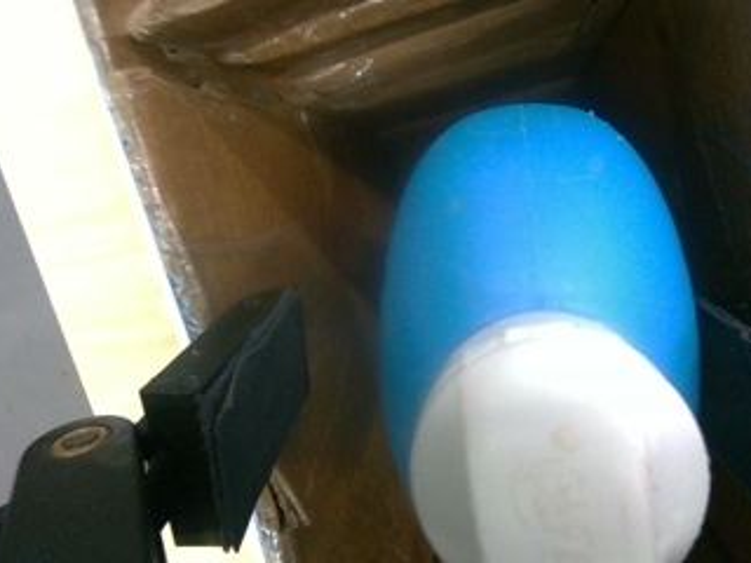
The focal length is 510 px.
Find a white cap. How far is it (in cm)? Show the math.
Pixel: (562, 458)
Edges: (416, 437), (700, 437)
Span in the image = 700 - 416 = 284 px
Actual span: about 2.7 cm
Distance = focal length * actual span / span in the image = 510 * 2.7 / 284 = 4.8 cm
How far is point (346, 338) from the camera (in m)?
0.141
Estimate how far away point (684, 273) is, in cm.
7.4
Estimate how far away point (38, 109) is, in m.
0.280
